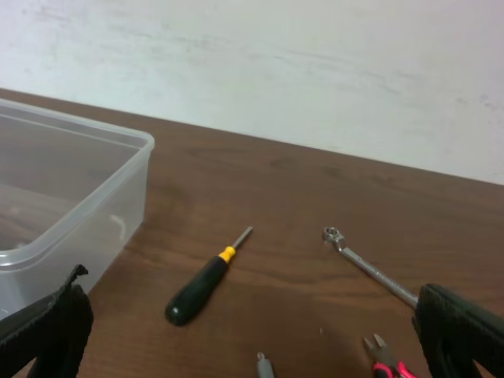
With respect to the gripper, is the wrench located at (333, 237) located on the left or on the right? Right
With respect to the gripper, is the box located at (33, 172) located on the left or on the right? Left
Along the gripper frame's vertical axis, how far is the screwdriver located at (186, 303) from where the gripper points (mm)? Down by 129 mm
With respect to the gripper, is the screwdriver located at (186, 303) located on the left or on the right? Left
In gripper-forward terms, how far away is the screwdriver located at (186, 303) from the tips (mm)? 139 mm
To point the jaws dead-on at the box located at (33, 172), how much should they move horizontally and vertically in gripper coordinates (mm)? Left by 238 mm, then down by 67 mm
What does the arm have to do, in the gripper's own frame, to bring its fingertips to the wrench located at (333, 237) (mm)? Right by 95 mm, then down by 146 mm, then forward by 265 mm
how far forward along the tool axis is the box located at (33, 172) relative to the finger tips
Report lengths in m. 0.268 m
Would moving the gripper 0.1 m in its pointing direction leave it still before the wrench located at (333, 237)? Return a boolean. True
